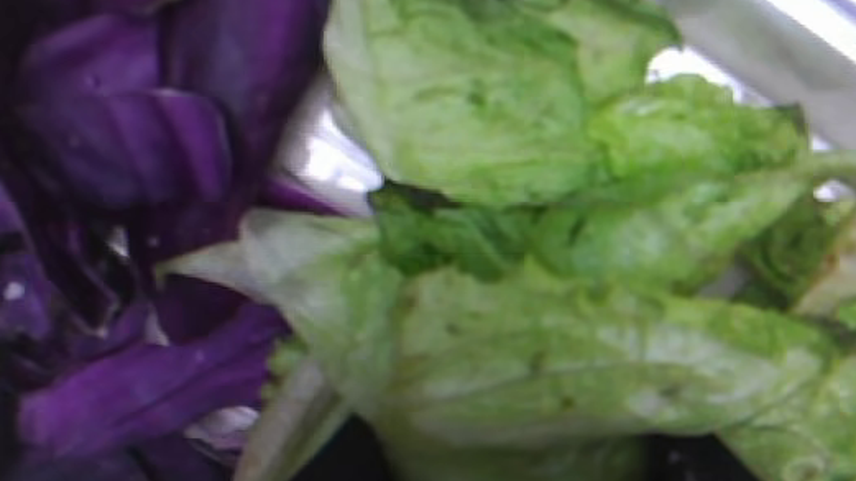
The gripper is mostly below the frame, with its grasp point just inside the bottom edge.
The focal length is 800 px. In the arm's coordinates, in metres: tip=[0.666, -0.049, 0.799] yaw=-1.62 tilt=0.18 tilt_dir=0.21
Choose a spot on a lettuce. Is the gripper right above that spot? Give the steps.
Lettuce: at (541, 348)
Where the gripper would land: (527, 477)
Error right in the picture ≈ 0.003 m
Error up in the picture ≈ 0.028 m
Picture right, in the arm's axes = (cos(yaw), sin(yaw)) = (cos(-1.62), sin(-1.62)) = (-0.049, -0.999)
Picture up, in the arm's axes = (-sin(yaw), cos(yaw)) = (0.999, -0.049)
Move = error right · picture right + error up · picture up = 0.003 · (-0.049, -0.999) + 0.028 · (0.999, -0.049) = (0.028, -0.004) m
New position = tip + move = (0.666, -0.049) + (0.028, -0.004) = (0.694, -0.053) m
Length of the move = √(0.028² + (-0.004)²) = 0.028 m
Lined up (within 0.02 m)? 0.028 ≥ 0.02, so no
